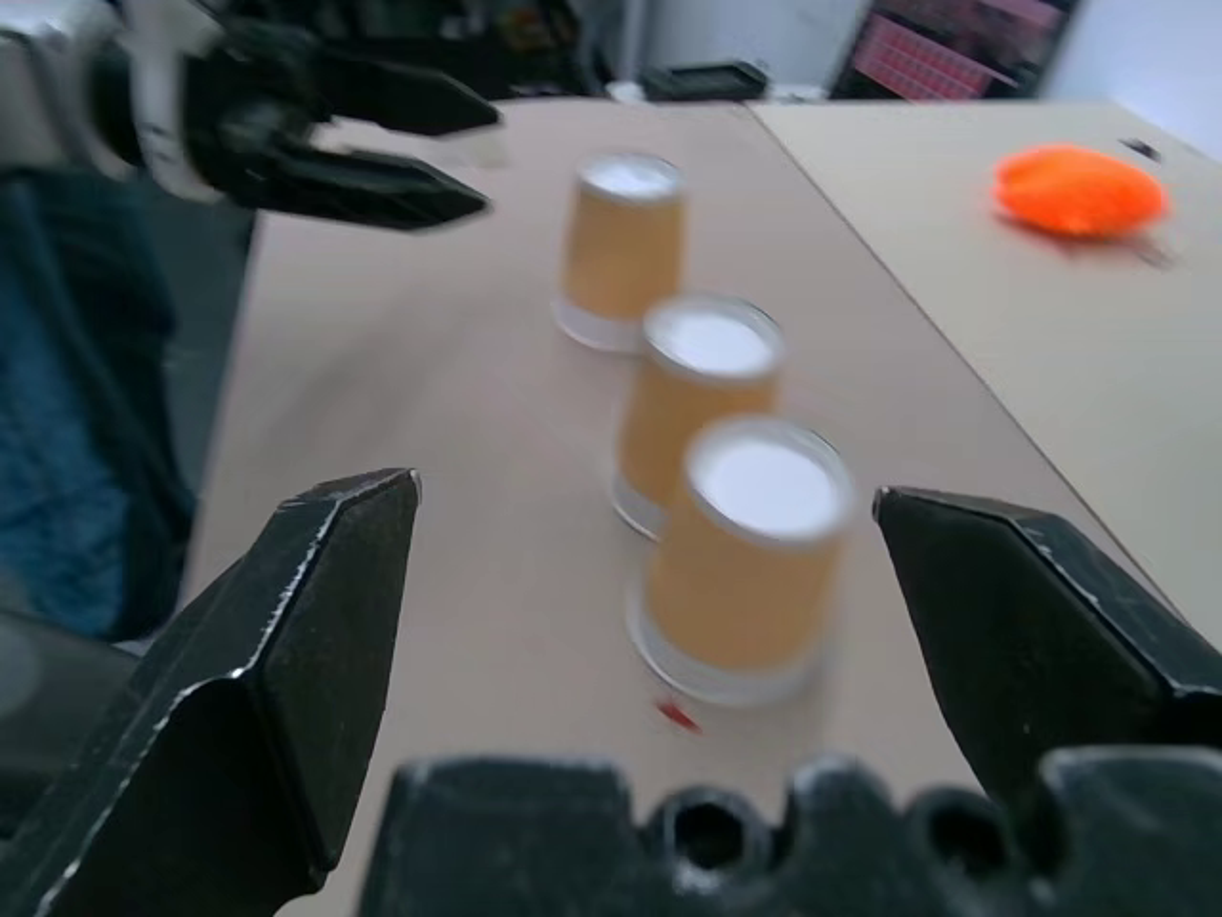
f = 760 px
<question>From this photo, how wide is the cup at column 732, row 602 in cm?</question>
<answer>About 5.9 cm</answer>
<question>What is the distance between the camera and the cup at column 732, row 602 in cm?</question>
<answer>About 23.7 cm</answer>
